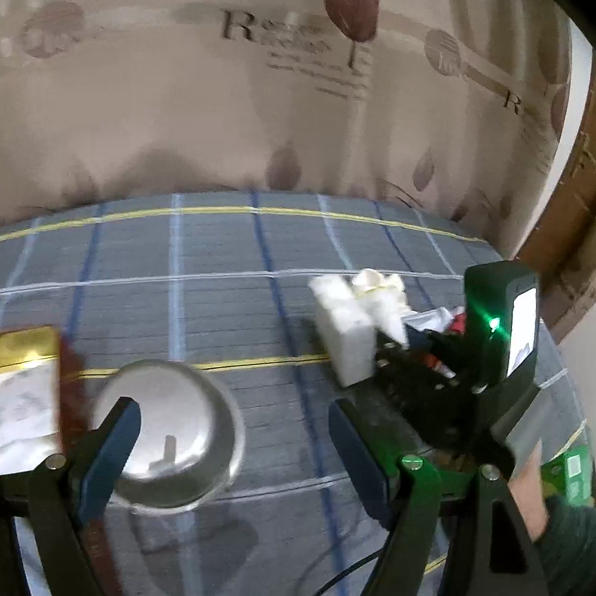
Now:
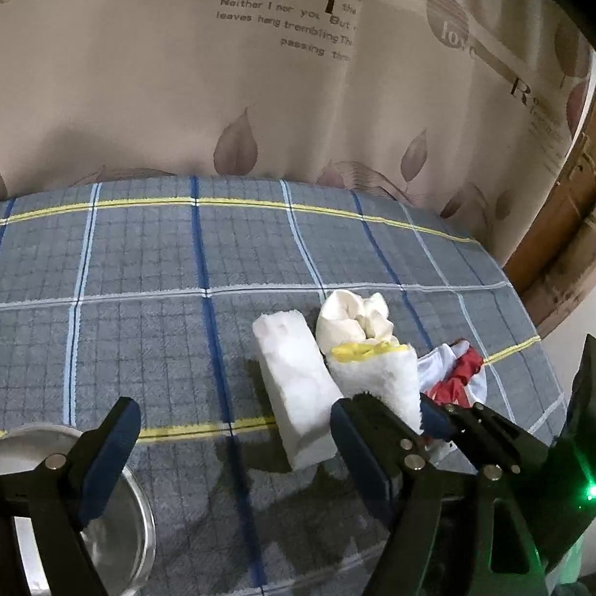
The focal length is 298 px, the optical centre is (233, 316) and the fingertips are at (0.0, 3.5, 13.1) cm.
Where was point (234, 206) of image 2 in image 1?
[285, 213]
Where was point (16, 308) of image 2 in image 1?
[122, 283]
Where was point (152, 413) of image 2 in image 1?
[238, 350]
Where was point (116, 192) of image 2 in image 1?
[192, 201]
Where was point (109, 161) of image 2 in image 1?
[183, 177]
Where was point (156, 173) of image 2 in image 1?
[221, 188]
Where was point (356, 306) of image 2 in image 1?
[379, 279]
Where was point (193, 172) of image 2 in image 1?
[250, 187]
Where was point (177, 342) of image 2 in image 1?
[251, 306]
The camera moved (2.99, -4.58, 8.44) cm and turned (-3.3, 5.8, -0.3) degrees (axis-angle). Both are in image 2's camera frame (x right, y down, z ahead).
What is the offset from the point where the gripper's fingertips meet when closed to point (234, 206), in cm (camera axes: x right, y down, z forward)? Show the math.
In image 1: (285, 213)
Lens distortion: too large to triangulate
Depth by eye ≈ 29.2 cm
Right of the camera ≈ 0.1 cm
Down from the camera ≈ -11.4 cm
From the fingertips = (right, down, depth) - fingertips = (0.1, -11.4, 29.2) - (0.0, 3.5, 13.1) = (0.1, -14.9, 16.1) cm
If I closed now, would that point be between the fingertips? no
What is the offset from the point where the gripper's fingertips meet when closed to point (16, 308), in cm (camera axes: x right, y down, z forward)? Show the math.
In image 1: (122, 283)
Lens distortion: too large to triangulate
Depth by eye ≈ 19.5 cm
Right of the camera ≈ -17.6 cm
Down from the camera ≈ -0.7 cm
From the fingertips = (right, down, depth) - fingertips = (-17.6, -0.7, 19.5) - (0.0, 3.5, 13.1) = (-17.6, -4.2, 6.4) cm
If I closed now, would that point be between the fingertips? no
